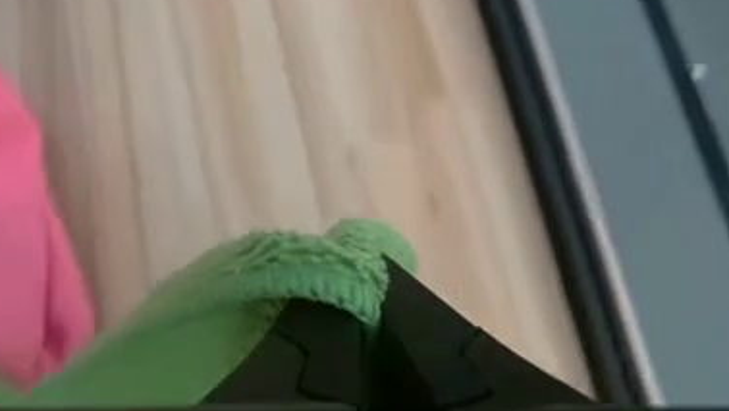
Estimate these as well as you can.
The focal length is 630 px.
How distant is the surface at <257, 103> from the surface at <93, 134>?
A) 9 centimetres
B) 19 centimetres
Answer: A) 9 centimetres
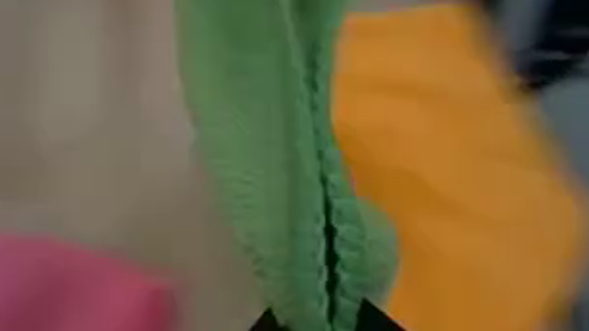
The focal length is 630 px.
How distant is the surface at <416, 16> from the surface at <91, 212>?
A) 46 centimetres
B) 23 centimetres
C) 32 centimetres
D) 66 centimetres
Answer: C) 32 centimetres
